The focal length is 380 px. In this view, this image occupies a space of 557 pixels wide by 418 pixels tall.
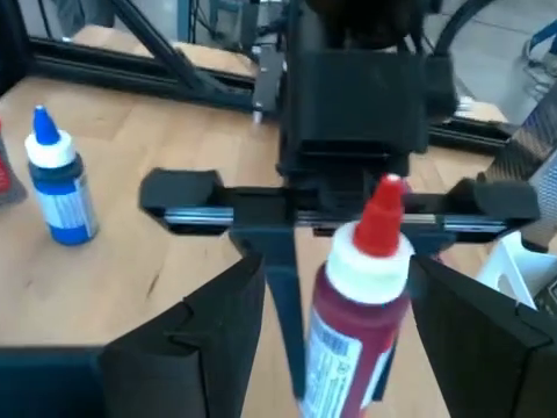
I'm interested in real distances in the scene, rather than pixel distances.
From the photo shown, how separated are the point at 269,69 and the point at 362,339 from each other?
0.51 metres

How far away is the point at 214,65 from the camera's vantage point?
60.5cm

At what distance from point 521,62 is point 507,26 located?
91.7 cm

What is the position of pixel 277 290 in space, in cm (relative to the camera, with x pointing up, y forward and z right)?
(-3.6, 16.8, 0.0)

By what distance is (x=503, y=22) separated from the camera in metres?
4.32

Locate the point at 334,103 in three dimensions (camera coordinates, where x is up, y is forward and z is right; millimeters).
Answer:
(34, 122, 18)

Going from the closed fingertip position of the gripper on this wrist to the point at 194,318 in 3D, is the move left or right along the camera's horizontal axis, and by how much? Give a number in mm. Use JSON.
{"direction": "left", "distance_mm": 33}

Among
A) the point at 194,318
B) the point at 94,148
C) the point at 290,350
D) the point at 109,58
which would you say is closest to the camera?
the point at 194,318

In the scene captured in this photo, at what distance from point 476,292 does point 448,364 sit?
1.8cm

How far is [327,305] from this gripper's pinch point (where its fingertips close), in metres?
0.02

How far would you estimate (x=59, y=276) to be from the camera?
0.31 metres

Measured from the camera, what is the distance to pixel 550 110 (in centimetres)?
38.2

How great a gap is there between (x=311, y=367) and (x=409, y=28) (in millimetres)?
153

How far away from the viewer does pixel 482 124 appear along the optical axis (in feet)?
1.91

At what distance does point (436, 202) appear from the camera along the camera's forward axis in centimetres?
18.2

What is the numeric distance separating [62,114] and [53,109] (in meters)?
0.01

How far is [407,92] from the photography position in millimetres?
121

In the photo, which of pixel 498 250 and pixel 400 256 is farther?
pixel 498 250

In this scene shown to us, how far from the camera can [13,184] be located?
33.6 cm

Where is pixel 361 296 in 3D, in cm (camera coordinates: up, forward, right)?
(-2.8, 11.9, 2.7)

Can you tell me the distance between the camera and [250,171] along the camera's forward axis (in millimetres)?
436

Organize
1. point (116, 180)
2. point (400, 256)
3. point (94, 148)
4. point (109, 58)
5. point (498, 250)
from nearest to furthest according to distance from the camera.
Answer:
point (400, 256) < point (498, 250) < point (116, 180) < point (94, 148) < point (109, 58)

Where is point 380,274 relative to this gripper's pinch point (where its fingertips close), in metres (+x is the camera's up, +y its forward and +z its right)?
(-0.002, 0.007, 0.013)

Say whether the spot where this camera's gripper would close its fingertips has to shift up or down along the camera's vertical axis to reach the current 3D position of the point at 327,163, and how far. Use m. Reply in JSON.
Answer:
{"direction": "up", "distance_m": 0.038}

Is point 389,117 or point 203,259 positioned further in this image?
point 203,259

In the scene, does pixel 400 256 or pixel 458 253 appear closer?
pixel 400 256

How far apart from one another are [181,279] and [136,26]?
12.36 inches
